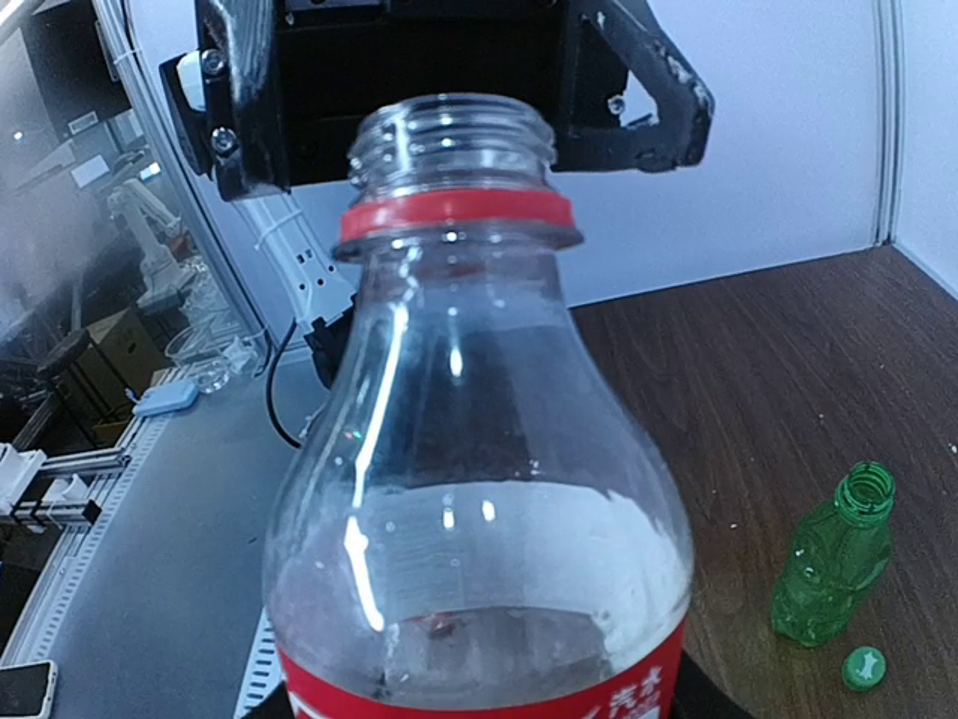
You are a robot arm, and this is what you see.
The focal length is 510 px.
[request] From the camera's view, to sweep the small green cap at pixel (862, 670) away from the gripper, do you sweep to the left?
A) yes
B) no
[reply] B
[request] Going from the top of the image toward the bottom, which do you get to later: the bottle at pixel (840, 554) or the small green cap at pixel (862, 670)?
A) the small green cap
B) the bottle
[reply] A
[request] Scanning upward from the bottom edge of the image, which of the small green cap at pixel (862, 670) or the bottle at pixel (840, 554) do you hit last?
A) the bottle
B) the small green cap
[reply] A
